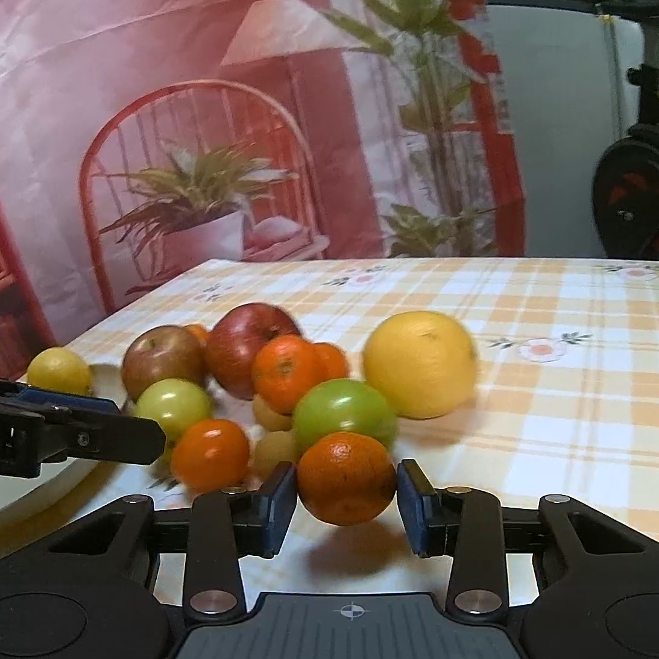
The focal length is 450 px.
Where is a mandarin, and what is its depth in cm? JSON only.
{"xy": [346, 477], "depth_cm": 13.3}
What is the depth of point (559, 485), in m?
0.172
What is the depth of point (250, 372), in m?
0.260
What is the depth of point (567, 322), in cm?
28.7
